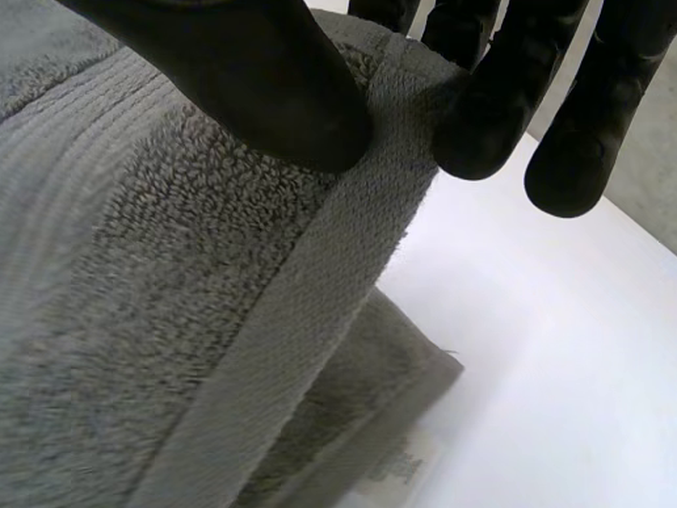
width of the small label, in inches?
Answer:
0.8
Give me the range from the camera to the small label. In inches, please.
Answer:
9.1
